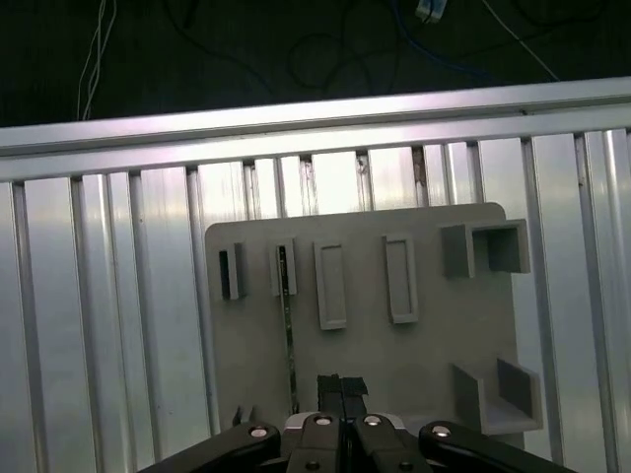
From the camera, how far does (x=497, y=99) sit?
27.8 cm

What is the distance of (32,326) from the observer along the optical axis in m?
0.265

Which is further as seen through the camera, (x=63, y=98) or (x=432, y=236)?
(x=63, y=98)

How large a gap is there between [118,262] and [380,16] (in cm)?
112.5

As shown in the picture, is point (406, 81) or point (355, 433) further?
point (406, 81)

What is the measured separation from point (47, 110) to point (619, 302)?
1.332 meters

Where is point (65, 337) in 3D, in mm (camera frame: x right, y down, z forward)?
(-170, 65, 265)

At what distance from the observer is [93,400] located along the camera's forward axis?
0.872ft

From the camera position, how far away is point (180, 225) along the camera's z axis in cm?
27.1

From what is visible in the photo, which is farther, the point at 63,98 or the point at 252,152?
the point at 63,98

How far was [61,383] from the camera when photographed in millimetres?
264

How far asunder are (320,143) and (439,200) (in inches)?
3.65

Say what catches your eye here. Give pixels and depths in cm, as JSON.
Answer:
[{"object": "ribbed aluminium table", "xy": [99, 325], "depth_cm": 26.7}, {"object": "grey fixture plate", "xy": [415, 366], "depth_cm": 26.6}]

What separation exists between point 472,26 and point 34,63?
1264 mm

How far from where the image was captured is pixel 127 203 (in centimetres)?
27.0

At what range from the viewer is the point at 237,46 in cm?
110.5

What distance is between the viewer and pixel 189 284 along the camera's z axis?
0.270 meters

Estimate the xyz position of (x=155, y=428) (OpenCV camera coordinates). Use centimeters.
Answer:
(-11.0, 12.9, 26.7)
